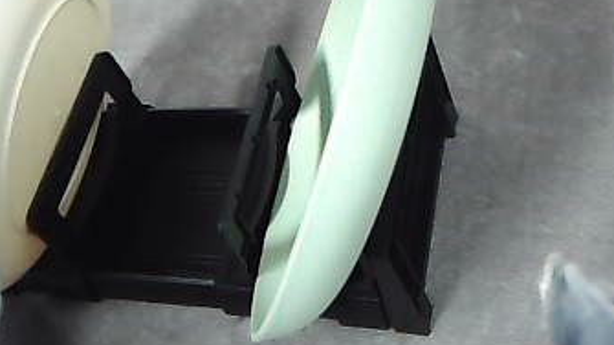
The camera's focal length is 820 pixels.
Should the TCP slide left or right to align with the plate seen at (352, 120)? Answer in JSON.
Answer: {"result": "right"}
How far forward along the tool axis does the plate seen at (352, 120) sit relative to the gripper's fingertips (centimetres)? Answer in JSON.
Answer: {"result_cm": 11.8}
